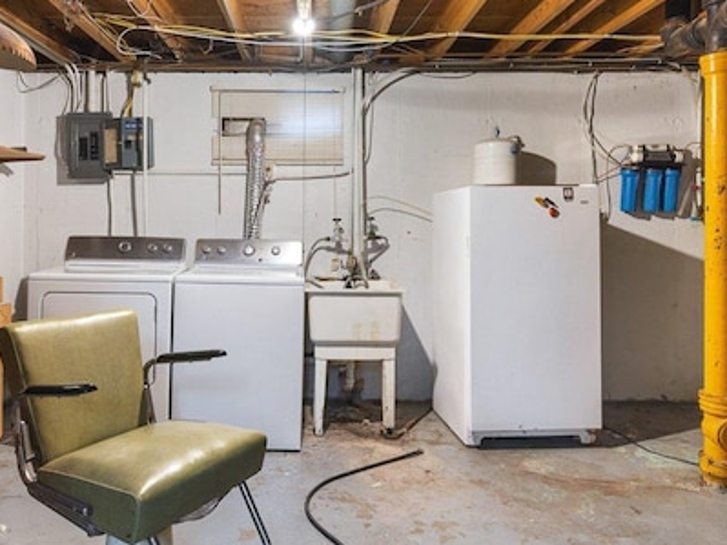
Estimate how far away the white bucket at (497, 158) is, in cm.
319.7
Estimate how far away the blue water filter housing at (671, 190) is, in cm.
339.5
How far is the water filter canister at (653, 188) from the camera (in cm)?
340.4
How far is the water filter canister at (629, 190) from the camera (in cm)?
340.7
